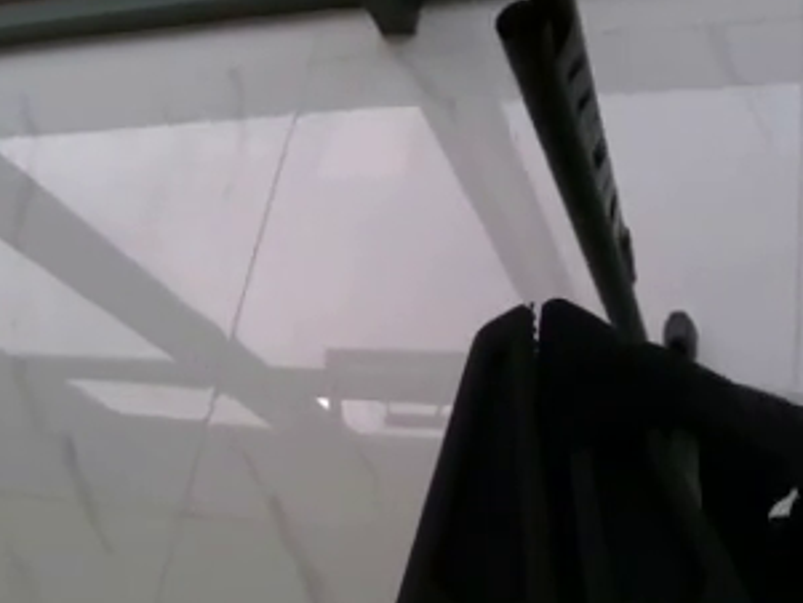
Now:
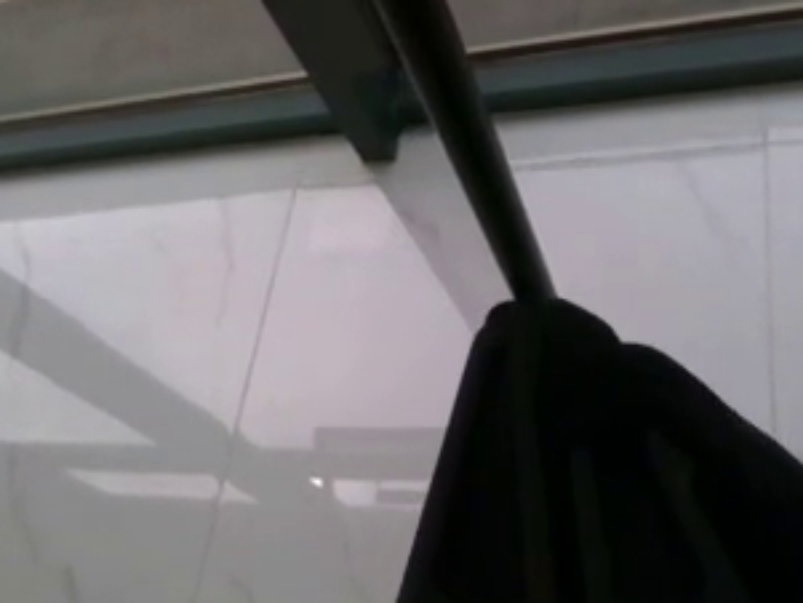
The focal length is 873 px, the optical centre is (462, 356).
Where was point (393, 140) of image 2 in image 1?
[413, 12]
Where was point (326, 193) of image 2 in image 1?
[342, 73]
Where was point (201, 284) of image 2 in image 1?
[212, 160]
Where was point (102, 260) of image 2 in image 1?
[112, 135]
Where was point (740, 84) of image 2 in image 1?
out of view
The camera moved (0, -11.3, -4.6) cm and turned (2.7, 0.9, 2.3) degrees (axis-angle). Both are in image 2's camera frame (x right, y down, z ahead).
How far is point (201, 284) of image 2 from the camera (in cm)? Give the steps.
In image 1: (212, 160)
Lens distortion: small
With the camera's turn undone = (212, 160) rotated by (-2.7, -0.9, -2.3) degrees = (193, 212)
Shift in y = 212 - 284 = -72 px
Pixels from centre = 212 - 356 = -144 px
Depth = (focal length * move down - pixels from centre * move ahead) / shift = (873 * (-11.3) - (-144) * (-4.6)) / (-72) = (-9864.9 - 662.4) / (-72) = -10527.3 / (-72) = 146.2 cm
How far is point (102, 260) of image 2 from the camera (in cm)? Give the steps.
In image 1: (112, 135)
Lens distortion: small
With the camera's turn undone = (112, 135) rotated by (-2.7, -0.9, -2.3) degrees = (92, 191)
Shift in y = 191 - 260 = -69 px
Pixels from centre = 191 - 356 = -165 px
Depth = (focal length * move down - pixels from centre * move ahead) / shift = (873 * (-11.3) - (-165) * (-4.6)) / (-69) = (-9864.9 - 759) / (-69) = -10623.9 / (-69) = 154.0 cm
